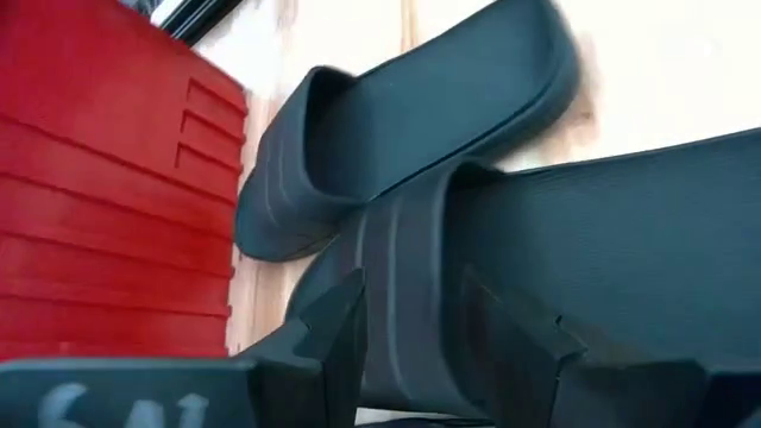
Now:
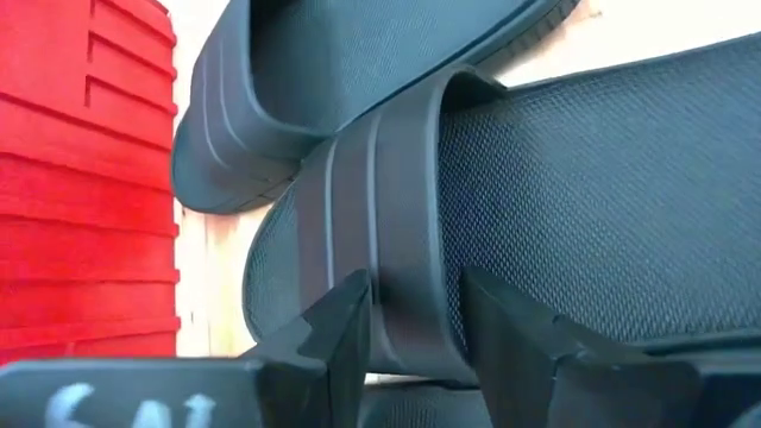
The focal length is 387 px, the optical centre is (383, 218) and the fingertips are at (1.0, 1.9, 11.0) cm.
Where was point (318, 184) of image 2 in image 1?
[351, 243]
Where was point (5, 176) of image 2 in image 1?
[101, 219]
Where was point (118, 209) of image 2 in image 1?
[188, 252]
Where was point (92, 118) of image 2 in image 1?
[179, 176]
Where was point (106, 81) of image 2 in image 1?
[192, 147]
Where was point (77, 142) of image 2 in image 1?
[166, 196]
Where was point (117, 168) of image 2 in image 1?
[191, 217]
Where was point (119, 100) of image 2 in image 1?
[199, 161]
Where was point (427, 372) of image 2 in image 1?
[432, 405]
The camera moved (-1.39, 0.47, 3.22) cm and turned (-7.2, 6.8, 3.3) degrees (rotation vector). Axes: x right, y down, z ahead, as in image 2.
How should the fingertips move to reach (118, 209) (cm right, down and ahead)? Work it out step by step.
In image 1: (188, 252)
Lens distortion: small, but the shift is too small to rely on once the turn is undone
Estimated depth: about 23.4 cm
Right of the camera: about -16.3 cm
Down from the camera: about -0.5 cm
From the fingertips = (right, down, depth) - fingertips = (-16.3, -0.5, 23.4) - (1.0, 1.9, 11.0) = (-17.3, -2.4, 12.4) cm
Between the fingers? no
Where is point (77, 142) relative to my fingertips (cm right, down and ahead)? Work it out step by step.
In image 1: (166, 196)
Lens distortion: small, but the shift is too small to rely on once the turn is undone
Estimated depth: about 22.2 cm
Right of the camera: about -17.8 cm
Down from the camera: about -4.5 cm
From the fingertips = (right, down, depth) - fingertips = (-17.8, -4.5, 22.2) - (1.0, 1.9, 11.0) = (-18.8, -6.4, 11.2) cm
Between the fingers? no
